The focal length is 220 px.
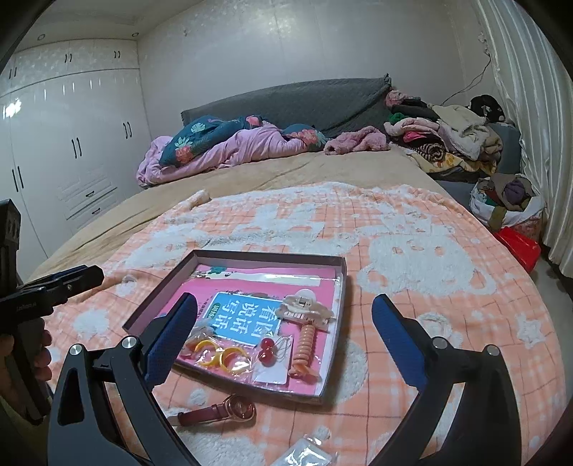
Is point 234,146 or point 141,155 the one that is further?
point 141,155

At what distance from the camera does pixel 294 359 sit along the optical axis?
8.72 inches

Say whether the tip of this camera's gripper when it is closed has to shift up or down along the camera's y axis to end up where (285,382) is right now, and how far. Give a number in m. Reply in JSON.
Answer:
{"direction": "down", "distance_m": 0.125}

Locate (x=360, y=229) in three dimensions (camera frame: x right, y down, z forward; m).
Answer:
(0.171, -0.014, 0.477)

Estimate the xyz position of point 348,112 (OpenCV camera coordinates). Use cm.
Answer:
(56.8, -108.8, 167.2)

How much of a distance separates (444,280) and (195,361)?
39.6cm

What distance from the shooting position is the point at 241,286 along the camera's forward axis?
1.195ft

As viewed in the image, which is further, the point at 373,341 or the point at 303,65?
the point at 303,65

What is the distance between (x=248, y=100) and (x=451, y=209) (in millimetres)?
2035

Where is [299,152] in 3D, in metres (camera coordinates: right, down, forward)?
(0.100, -0.568, 1.423)

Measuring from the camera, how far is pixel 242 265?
0.410 meters

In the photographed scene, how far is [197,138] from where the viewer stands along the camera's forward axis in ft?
4.539

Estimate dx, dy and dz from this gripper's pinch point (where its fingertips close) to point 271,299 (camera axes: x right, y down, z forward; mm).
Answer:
(-21, 62, 202)

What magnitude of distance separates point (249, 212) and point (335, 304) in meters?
0.427

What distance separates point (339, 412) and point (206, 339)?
193 millimetres

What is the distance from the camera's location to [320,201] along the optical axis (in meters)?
0.649

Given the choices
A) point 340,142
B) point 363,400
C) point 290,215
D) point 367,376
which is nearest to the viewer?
point 363,400

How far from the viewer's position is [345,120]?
5.594 ft

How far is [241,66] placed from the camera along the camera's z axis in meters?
1.794

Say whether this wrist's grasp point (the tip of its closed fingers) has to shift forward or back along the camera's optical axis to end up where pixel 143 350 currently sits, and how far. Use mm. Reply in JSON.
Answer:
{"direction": "back", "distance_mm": 68}

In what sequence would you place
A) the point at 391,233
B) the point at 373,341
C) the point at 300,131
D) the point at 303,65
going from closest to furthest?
the point at 373,341 → the point at 391,233 → the point at 300,131 → the point at 303,65

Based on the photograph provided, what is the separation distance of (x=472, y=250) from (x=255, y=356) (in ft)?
1.436

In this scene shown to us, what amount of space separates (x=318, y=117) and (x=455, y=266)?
72.18 inches

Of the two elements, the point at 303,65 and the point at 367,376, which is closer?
the point at 367,376

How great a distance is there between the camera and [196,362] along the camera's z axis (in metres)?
0.239

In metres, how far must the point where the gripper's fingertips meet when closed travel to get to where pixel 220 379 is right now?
0.149

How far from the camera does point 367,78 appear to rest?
1579 mm
